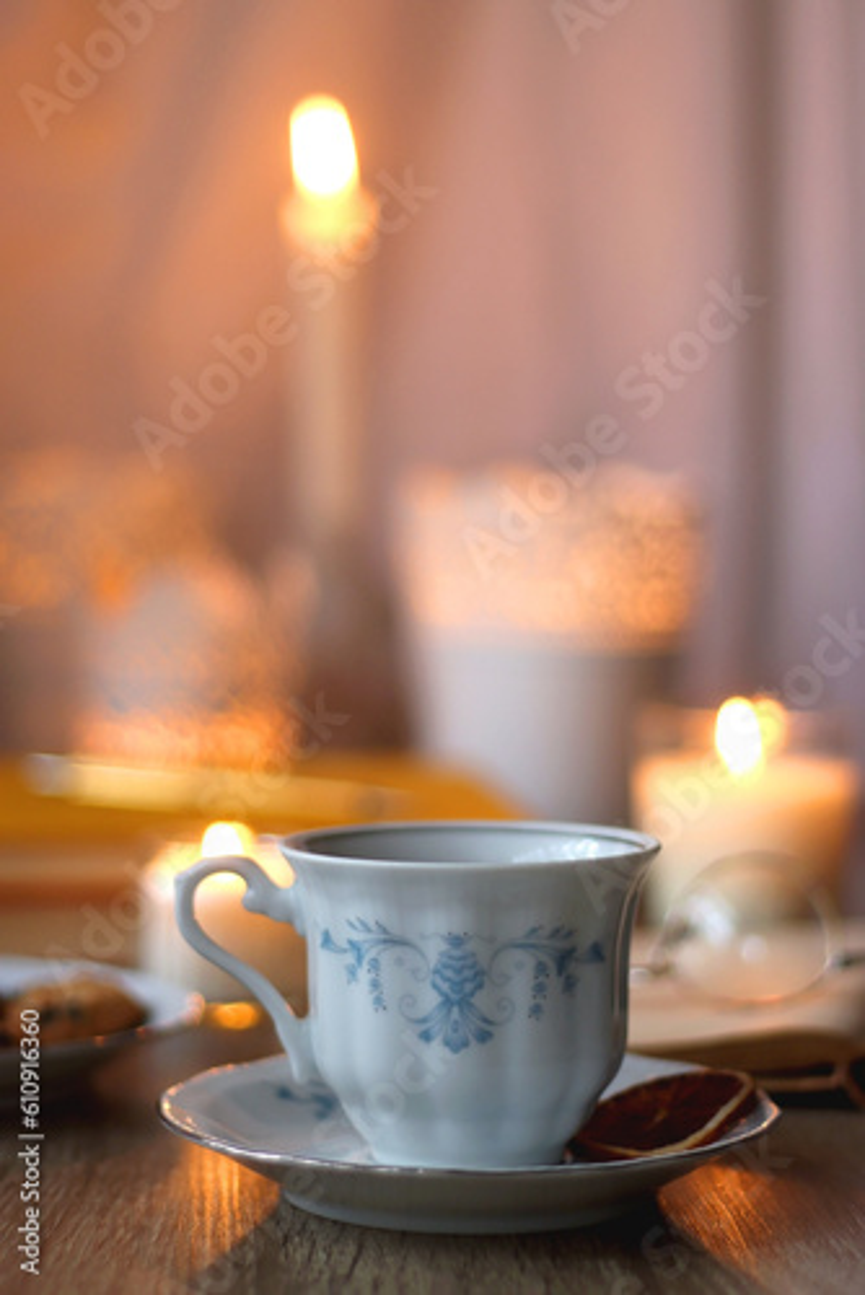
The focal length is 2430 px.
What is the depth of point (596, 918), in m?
0.571
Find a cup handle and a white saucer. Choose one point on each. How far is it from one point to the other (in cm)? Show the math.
Cup handle: at (242, 969), depth ~ 59.9 cm
White saucer: at (415, 1195), depth ~ 54.0 cm
Gap across the image ~ 6.0 cm
Depth gap = 59.9 - 54.0 = 5.9 cm
Straight-line distance = sqrt(gap across the image**2 + depth gap**2) = sqrt(6.0**2 + 5.9**2) = 8.4 cm
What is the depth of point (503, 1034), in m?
0.561
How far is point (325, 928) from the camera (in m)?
0.580
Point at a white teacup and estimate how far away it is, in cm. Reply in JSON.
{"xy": [451, 977], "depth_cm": 56.0}
